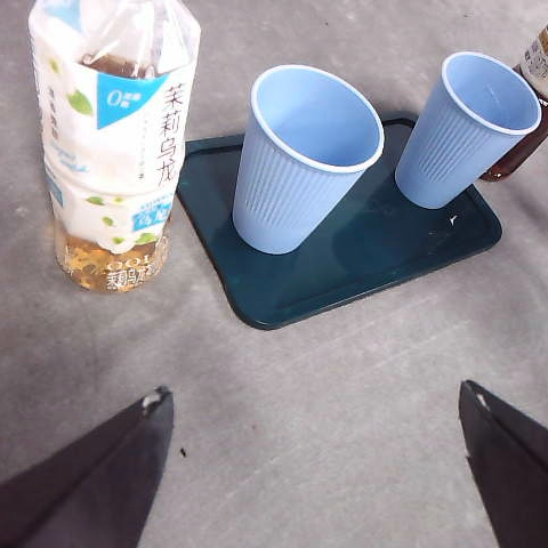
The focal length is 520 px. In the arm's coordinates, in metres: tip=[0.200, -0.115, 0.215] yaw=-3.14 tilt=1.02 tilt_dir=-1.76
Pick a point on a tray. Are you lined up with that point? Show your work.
Tray: pixel (379, 240)
Going straight down, the gripper lands at: (211, 543)
Error right in the picture ~ 0.107 m
Error up in the picture ~ 0.225 m
Picture right, in the arm's axes = (cos(yaw), sin(yaw)) = (cos(-3.14), sin(-3.14)) = (-1.000, -0.002)
Picture up, in the arm's axes = (-sin(yaw), cos(yaw)) = (0.002, -1.000)
Move = error right * picture right + error up * picture up = 0.107 * (-1.000, -0.002) + 0.225 * (0.002, -1.000) = (-0.107, -0.225) m
Target = tip + move = (0.200, -0.115) + (-0.107, -0.225) = (0.093, -0.340) m
Distance to move = sqrt((-0.107)**2 + (-0.225)**2) = 0.249 m
Lined up (within 0.02 m)? 0.249 >= 0.02, so no
